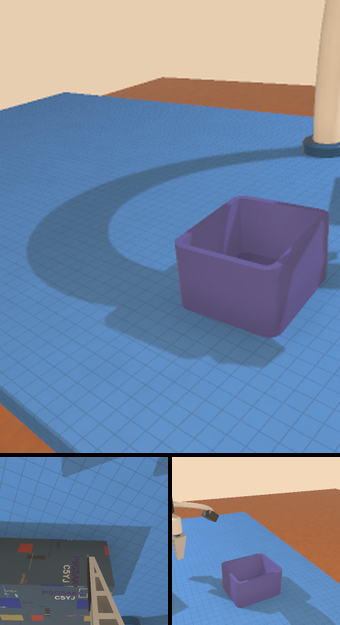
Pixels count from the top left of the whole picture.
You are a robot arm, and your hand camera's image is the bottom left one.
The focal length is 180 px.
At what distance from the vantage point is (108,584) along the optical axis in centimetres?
19.9

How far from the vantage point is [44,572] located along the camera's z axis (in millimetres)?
204

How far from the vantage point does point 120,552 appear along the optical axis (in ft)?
0.87

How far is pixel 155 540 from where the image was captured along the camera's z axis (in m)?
0.25

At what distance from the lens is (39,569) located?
0.21m

